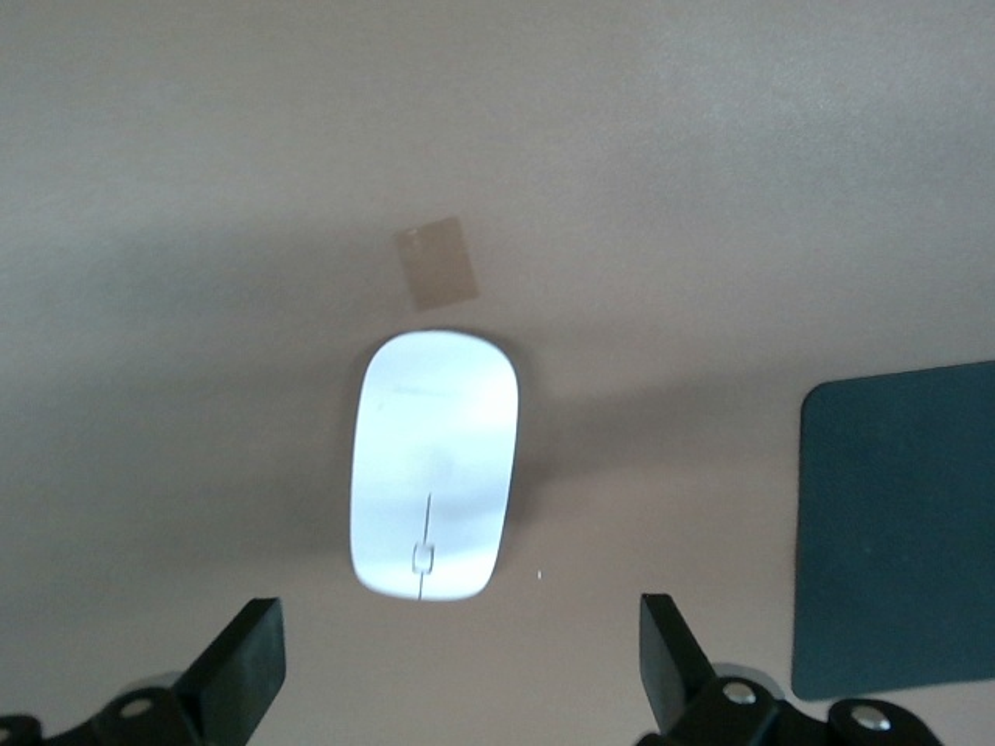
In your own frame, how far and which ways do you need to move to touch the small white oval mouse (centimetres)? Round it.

1 centimetre left, then 4 centimetres up, then 6 centimetres forward.

